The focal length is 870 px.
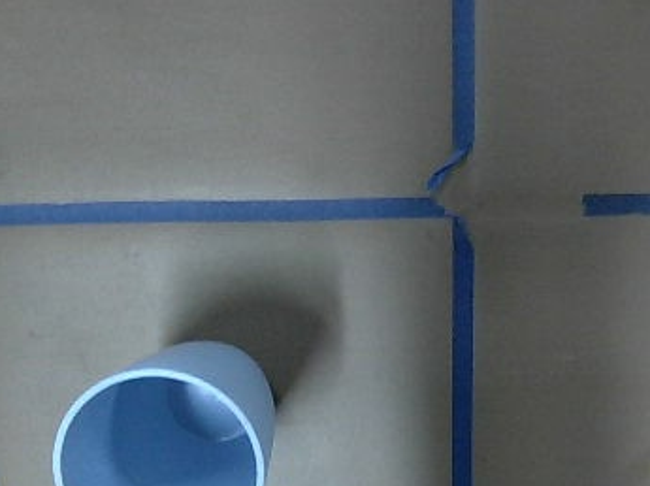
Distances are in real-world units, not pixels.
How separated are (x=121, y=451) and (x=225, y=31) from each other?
0.635 feet

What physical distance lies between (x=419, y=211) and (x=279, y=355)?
9.7 cm

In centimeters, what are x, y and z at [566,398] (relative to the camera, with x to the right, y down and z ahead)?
(11.8, 7.6, 41.7)

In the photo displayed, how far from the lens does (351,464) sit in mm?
430

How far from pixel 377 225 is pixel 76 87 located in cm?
15.1

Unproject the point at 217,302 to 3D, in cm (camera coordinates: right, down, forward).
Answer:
(-5.2, 2.9, 42.5)

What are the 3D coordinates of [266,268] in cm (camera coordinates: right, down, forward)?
(-2.8, 1.2, 42.1)

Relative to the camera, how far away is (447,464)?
425mm

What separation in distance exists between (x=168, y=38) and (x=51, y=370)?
0.553 feet

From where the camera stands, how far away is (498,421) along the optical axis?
16.58 inches

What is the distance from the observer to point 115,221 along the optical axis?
0.424m

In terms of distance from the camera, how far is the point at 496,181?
0.408m

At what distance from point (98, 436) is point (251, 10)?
0.654ft

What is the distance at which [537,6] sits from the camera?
1.309 ft

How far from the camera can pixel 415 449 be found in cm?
42.6

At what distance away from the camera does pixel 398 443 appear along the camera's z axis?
0.426m

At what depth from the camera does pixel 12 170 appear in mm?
425

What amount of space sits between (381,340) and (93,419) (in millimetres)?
139
